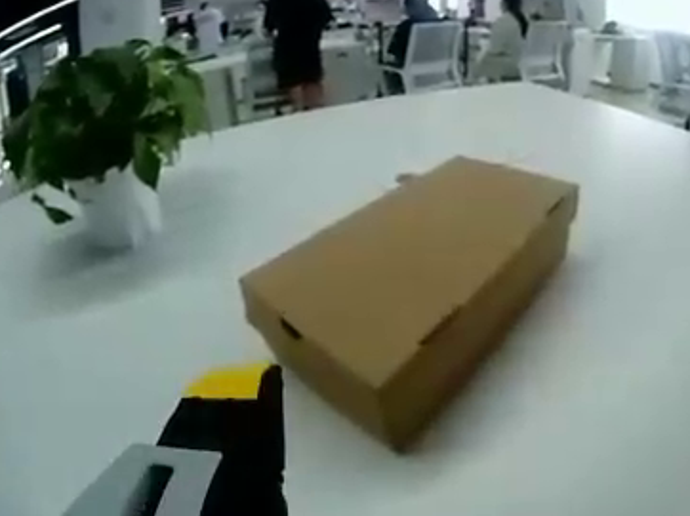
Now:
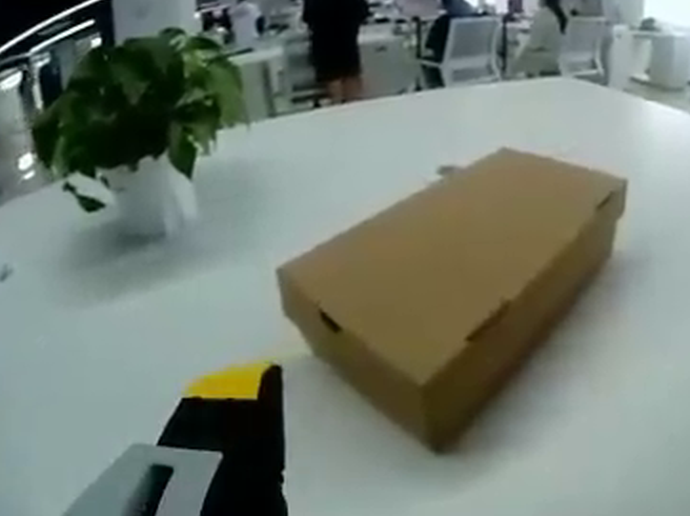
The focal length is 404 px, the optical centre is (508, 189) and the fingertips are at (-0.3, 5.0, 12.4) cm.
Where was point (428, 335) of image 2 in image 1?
[384, 340]
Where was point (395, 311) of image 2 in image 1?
[352, 317]
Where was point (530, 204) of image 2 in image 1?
[483, 211]
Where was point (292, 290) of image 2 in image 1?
[255, 299]
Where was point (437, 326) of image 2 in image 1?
[392, 331]
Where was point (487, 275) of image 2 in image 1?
[439, 280]
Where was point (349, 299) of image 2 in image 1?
[309, 307]
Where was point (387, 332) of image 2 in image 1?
[345, 337]
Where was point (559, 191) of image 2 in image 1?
[510, 197]
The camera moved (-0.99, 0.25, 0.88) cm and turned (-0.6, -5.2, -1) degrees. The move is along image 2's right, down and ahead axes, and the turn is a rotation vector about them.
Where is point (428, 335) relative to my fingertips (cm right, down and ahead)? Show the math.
Match in image 1: (384, 340)
Lens distortion: too large to triangulate
Depth by eye ≈ 21.5 cm
Right of the camera ≈ -4.6 cm
Down from the camera ≈ 8.3 cm
From the fingertips = (right, down, depth) − fingertips = (-4.6, 8.3, 21.5) − (-0.3, 5.0, 12.4) = (-4.3, 3.3, 9.1) cm
Would closing now pinch that exact spot? no
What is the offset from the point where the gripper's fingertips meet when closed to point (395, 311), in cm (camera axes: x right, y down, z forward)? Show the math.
Match in image 1: (352, 317)
Lens distortion: too large to triangulate
Depth by eye ≈ 23.1 cm
Right of the camera ≈ -6.9 cm
Down from the camera ≈ 7.4 cm
From the fingertips = (right, down, depth) − fingertips = (-6.9, 7.4, 23.1) − (-0.3, 5.0, 12.4) = (-6.6, 2.4, 10.7) cm
Would closing now pinch that exact spot? no
